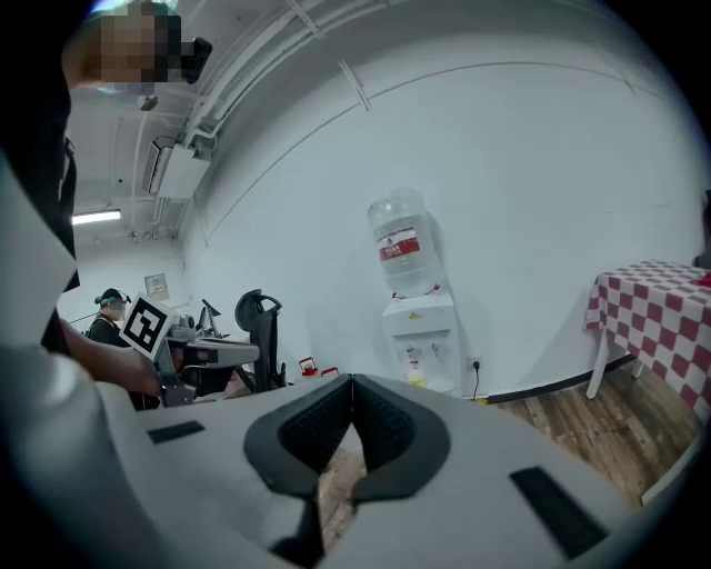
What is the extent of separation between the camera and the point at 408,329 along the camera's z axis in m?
0.638

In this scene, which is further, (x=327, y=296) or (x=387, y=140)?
(x=327, y=296)

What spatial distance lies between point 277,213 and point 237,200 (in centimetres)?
62.9

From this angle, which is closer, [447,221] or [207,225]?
[447,221]

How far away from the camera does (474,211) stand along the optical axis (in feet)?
2.170

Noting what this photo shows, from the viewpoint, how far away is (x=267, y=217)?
3.801ft

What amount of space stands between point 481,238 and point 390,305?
1.801ft

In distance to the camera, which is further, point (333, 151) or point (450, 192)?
point (333, 151)

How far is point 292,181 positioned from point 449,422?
132.6 cm

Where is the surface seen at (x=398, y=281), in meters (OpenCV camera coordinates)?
(0.177, -0.024, 0.694)

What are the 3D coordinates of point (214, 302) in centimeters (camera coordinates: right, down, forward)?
(-184.9, 20.1, 181.4)

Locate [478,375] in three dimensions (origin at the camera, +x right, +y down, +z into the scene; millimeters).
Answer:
(717, 516, 793)

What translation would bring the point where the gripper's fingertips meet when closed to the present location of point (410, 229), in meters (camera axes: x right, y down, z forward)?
(0.214, -0.275, 0.500)

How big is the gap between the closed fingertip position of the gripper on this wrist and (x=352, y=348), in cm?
104.4

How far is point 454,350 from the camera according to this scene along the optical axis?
587 millimetres

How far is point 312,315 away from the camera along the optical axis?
45.65 inches

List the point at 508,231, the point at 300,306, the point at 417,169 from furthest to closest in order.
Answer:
the point at 300,306 → the point at 417,169 → the point at 508,231

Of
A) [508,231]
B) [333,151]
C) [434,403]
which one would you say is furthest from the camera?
[333,151]

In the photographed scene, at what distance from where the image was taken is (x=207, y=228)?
63.46 inches

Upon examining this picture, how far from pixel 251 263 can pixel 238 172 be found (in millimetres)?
919

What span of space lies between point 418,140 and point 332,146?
0.510m

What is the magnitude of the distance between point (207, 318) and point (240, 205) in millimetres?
1881

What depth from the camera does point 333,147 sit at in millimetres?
850

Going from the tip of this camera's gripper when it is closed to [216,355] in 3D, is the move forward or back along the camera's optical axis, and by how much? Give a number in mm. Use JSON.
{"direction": "forward", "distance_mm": 53}

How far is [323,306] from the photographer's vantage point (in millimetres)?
1106

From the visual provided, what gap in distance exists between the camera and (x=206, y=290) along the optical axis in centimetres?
188.5

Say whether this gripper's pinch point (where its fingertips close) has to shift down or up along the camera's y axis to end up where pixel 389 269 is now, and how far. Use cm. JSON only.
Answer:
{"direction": "up", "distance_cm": 12.8}
